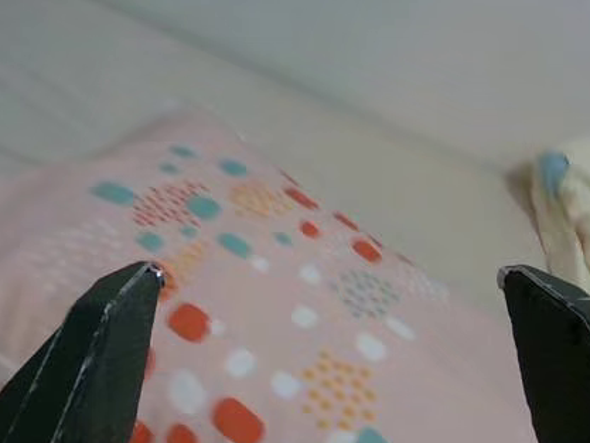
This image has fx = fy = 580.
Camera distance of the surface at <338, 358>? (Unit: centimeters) 42.7 centimeters
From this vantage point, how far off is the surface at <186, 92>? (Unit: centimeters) 85.7 centimeters
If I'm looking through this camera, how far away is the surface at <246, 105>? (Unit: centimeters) 89.3 centimeters
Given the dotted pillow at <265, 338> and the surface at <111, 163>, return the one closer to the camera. the dotted pillow at <265, 338>
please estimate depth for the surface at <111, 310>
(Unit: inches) 3.4 inches
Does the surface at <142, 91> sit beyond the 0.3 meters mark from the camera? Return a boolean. true
